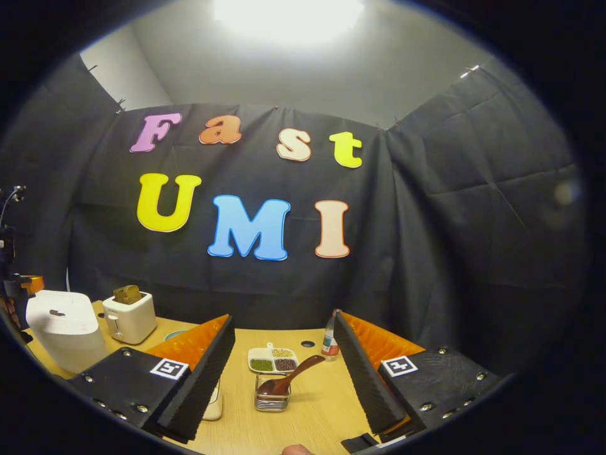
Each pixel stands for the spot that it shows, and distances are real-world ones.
How far is the spot at <206, 280> from the spot at <305, 88>? Reply in plain English.
Measured point to point, the spot at <206, 280> and the spot at <305, 88> are 250.7 cm apart.
Tell me how far into the scene the spot at <206, 280> sits, measured from the camera. Reply in plain English.
The spot at <206, 280> lies at roughly 77.9 cm from the camera.
How far into the scene is the spot at <433, 118>, counting from the camera? Reply in plain English.
The distance from the camera to the spot at <433, 118> comes out to 78.0 cm.
Does the spot at <249, 153> lie farther from the camera than the spot at <305, 88>?
no
Quick check: how far is the spot at <433, 118> from the spot at <249, 153>? Reply in plain English.
As the crow flies, the spot at <433, 118> to the spot at <249, 153> is 103.7 cm.
For my depth test, please say which of the spot at <353, 184> and the spot at <418, 217> is the farther object. Reply in plain English.
Given the spot at <353, 184> and the spot at <418, 217>, the farther one from the lens is the spot at <353, 184>.
